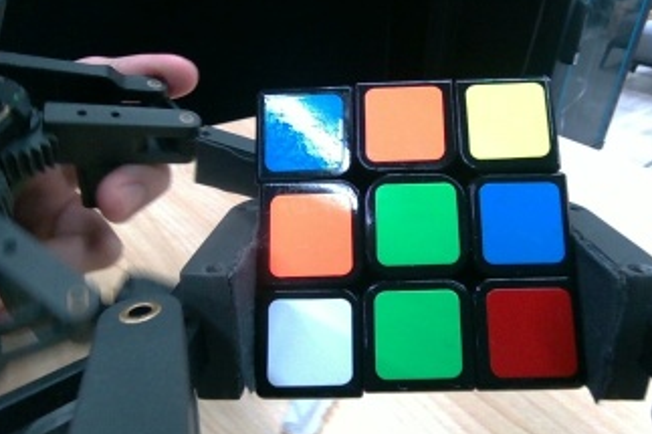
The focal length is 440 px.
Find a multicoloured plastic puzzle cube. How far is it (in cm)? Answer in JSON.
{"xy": [418, 289], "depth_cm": 8.4}
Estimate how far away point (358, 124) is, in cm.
8.9
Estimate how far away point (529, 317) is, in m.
0.083
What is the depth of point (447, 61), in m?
1.457
